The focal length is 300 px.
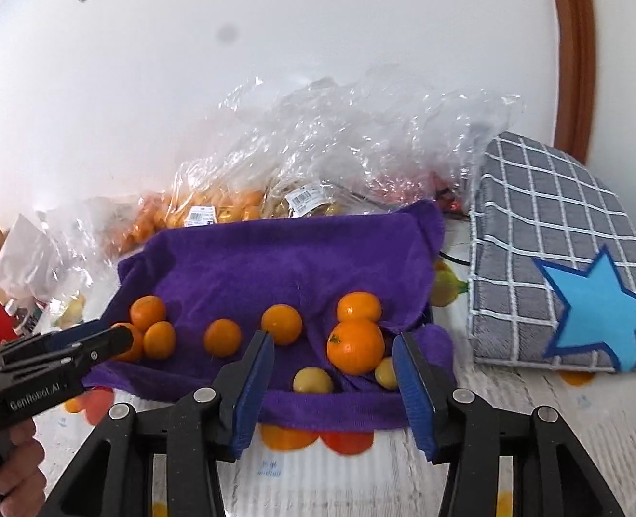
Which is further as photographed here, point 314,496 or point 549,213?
point 549,213

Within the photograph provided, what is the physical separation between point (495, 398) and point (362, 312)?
0.127 meters

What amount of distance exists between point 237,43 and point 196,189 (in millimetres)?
236

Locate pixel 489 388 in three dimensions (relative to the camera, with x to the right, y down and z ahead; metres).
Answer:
(0.129, 0.099, 0.182)

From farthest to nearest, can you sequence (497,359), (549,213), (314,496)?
(549,213) → (497,359) → (314,496)

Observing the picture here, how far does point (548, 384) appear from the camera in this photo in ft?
0.544

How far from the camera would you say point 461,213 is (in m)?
0.339

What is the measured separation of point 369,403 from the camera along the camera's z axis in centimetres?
16.5

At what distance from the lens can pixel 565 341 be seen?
0.553ft

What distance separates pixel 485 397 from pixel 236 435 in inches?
7.55

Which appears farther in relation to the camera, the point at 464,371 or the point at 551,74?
the point at 551,74

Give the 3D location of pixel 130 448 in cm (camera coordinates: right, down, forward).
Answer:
(-4.7, 4.7, 5.2)

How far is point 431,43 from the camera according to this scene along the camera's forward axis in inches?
13.37

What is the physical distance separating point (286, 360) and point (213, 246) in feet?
0.627

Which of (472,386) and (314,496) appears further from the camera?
(472,386)

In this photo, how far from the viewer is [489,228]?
0.831 feet

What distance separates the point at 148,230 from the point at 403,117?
408 millimetres

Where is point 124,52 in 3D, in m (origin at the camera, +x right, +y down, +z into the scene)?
(-0.329, -0.345, 0.327)

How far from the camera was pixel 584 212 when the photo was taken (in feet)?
0.797

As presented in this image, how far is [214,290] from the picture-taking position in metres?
0.313

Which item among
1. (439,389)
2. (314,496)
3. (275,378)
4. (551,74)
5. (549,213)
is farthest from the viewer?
(551,74)

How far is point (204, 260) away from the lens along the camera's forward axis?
1.172 ft

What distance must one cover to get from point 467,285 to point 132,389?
0.338m
